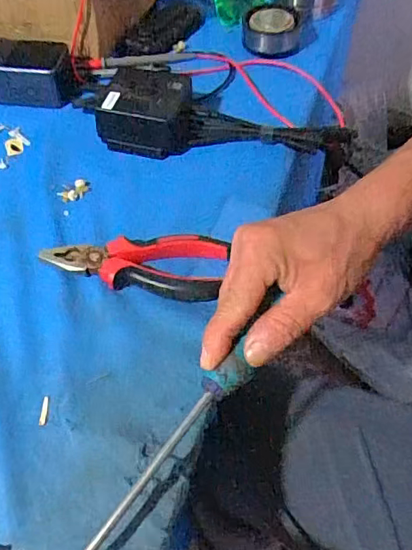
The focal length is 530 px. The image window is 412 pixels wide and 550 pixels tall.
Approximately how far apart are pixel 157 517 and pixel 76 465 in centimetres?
6.1

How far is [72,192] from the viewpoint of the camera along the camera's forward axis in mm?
464

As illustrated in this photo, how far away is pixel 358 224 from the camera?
324mm

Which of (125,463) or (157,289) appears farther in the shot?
(157,289)

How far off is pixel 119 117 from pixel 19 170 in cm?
11.1

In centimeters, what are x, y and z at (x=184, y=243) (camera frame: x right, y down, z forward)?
(-1.8, -2.5, 41.9)

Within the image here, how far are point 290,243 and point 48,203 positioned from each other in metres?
0.250

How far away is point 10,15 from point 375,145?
723mm

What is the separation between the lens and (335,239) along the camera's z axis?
0.318 m

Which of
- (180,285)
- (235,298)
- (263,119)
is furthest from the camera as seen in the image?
(263,119)

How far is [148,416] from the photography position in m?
0.354

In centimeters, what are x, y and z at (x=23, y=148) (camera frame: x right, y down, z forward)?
(-18.2, -12.5, 50.6)

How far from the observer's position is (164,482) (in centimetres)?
32.9

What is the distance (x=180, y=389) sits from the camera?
0.363 metres

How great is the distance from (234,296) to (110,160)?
0.246 m

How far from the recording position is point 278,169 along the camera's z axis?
1.679ft

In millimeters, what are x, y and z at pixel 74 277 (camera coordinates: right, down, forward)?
(-104, 2, 409)

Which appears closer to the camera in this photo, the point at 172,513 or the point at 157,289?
the point at 172,513

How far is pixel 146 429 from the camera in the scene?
349mm

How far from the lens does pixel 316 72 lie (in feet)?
2.321

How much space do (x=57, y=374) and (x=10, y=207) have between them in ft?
0.577

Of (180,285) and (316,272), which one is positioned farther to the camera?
(180,285)

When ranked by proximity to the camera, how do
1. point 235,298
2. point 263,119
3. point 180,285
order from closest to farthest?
1. point 235,298
2. point 180,285
3. point 263,119
